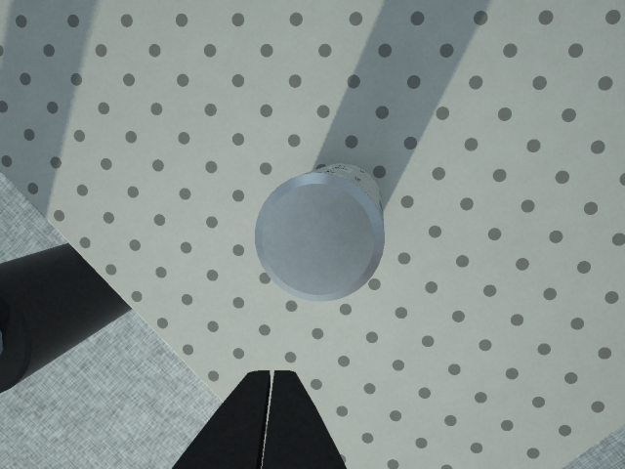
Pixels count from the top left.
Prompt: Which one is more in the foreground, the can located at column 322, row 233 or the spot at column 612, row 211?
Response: The can located at column 322, row 233

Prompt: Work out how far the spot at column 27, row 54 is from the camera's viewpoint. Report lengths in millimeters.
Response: Around 344 mm

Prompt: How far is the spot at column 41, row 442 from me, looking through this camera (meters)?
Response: Around 1.287 m

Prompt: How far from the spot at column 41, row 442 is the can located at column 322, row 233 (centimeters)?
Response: Around 138.9 cm

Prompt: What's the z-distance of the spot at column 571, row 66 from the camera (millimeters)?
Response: Around 302 mm

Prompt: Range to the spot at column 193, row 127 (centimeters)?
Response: Around 33.7 cm

